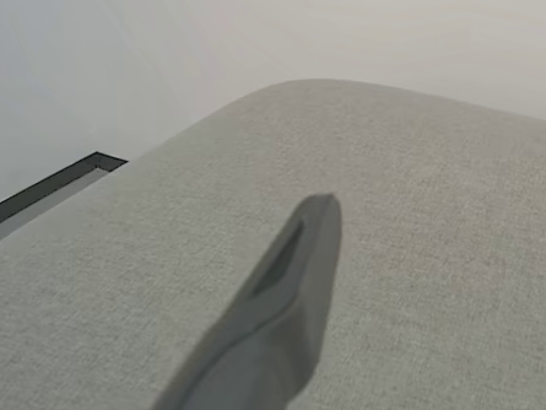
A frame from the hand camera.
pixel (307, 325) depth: 0.092 meters.
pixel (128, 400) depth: 0.290 meters.
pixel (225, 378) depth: 0.080 meters.
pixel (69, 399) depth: 0.297 meters.
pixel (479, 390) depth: 0.264 meters.
